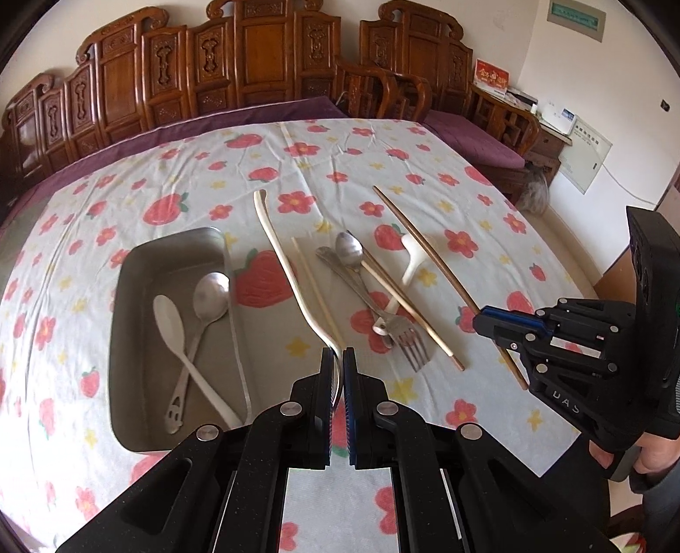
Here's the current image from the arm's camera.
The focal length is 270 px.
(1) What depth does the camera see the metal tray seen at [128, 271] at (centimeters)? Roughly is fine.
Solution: roughly 22 cm
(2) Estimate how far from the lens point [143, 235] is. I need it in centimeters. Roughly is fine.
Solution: roughly 31 cm
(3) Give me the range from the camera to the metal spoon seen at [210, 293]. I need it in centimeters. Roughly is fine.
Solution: roughly 24 cm
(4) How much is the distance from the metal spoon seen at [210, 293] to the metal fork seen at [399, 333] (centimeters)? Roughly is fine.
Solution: roughly 19 cm
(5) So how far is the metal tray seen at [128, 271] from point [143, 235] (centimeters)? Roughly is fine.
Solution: roughly 12 cm
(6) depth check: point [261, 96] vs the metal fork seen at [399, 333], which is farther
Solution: point [261, 96]
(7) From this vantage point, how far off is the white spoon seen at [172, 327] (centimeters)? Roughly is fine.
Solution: roughly 22 cm
